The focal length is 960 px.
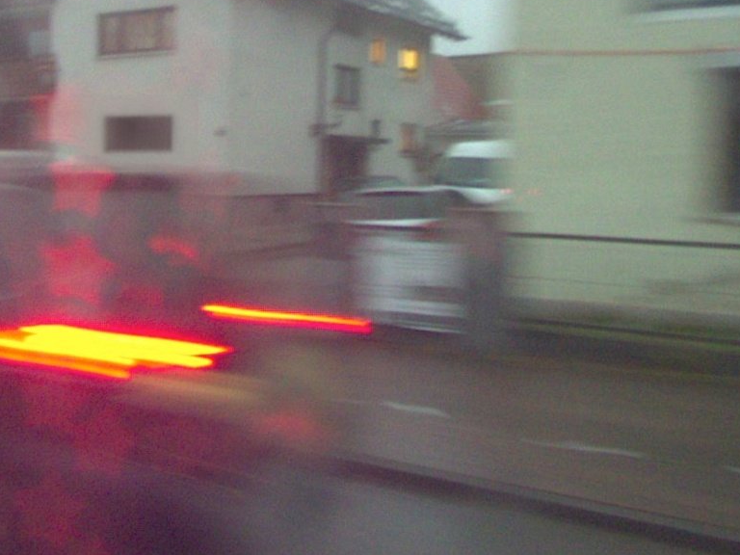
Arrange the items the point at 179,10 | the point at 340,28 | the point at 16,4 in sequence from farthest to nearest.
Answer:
the point at 340,28 > the point at 16,4 > the point at 179,10

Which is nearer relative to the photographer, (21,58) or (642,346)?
(642,346)

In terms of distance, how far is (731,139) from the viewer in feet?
32.1

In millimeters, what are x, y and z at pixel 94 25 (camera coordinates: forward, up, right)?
(26938, 7166, -8006)

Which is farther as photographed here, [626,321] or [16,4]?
[16,4]

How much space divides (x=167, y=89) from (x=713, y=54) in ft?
61.3

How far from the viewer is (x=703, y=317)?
32.4 feet

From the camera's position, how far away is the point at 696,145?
9800mm

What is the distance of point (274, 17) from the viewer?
26.9m

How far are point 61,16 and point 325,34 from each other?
8.15m

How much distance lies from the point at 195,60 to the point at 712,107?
18120 millimetres

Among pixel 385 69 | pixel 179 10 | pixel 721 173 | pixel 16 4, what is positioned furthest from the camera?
pixel 385 69

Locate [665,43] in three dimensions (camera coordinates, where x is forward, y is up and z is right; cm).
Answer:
(978, 216, 269)

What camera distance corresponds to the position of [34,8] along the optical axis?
91.8 ft

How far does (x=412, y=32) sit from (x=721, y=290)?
27544 mm

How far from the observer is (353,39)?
3169 centimetres

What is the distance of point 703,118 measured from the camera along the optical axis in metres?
9.75

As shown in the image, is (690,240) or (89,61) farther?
(89,61)

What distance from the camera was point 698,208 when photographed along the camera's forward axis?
987 centimetres

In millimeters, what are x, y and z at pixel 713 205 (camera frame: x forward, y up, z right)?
(9821, 680, 3036)

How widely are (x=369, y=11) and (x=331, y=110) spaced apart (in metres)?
3.29

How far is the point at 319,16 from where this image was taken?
29.3 metres

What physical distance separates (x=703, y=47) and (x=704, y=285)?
213cm
